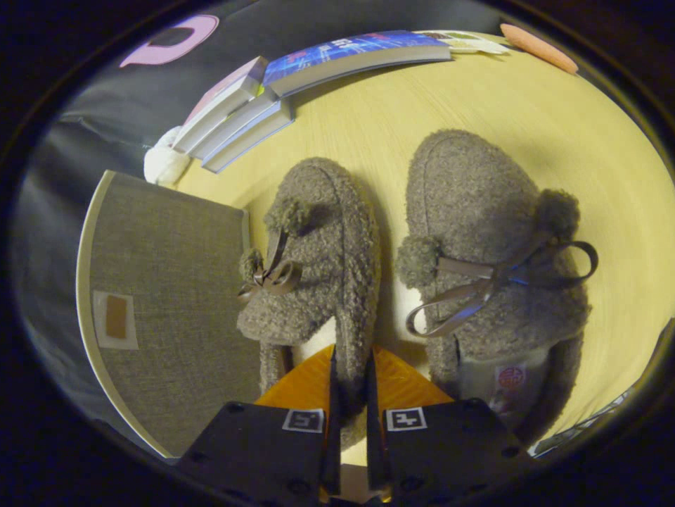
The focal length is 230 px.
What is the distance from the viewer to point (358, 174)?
0.215 metres

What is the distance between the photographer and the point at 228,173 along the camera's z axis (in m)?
0.320

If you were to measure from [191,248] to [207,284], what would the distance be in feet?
0.131

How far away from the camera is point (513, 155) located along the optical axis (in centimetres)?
14.1

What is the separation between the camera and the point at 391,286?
0.591 feet

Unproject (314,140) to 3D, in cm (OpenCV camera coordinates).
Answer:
(-3.0, -15.4, 24.4)

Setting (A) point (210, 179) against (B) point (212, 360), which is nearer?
(B) point (212, 360)

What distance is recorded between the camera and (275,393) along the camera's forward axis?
0.079 meters

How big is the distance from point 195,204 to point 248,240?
85 mm

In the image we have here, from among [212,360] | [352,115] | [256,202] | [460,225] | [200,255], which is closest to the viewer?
[460,225]

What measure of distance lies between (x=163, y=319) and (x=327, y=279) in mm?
135

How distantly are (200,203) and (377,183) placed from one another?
0.577ft

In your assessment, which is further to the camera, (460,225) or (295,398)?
(460,225)

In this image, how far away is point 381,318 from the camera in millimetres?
181

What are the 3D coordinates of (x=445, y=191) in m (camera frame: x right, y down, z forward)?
(0.055, -0.037, 0.106)

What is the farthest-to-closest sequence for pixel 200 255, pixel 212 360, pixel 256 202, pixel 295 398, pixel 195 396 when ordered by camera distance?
1. pixel 256 202
2. pixel 200 255
3. pixel 212 360
4. pixel 195 396
5. pixel 295 398

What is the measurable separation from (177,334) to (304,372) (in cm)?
11.5

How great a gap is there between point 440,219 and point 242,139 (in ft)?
1.002

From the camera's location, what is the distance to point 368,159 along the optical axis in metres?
0.210

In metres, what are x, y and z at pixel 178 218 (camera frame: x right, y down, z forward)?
(-0.143, -0.037, 0.170)

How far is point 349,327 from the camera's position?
11.6 centimetres

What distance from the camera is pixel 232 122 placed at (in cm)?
24.9

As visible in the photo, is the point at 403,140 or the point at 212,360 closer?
the point at 212,360
